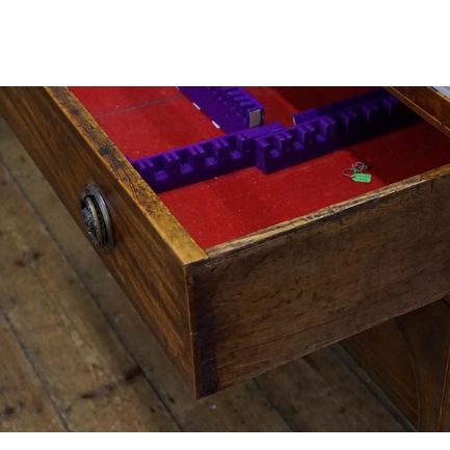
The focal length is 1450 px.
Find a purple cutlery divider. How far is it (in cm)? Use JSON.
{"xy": [333, 129], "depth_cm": 162.0}
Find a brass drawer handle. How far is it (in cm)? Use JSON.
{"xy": [96, 217], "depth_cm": 155.4}
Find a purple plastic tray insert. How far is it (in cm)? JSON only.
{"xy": [202, 159], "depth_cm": 159.3}
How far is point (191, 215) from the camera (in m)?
1.555
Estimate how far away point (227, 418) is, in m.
1.931
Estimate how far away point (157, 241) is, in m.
1.416
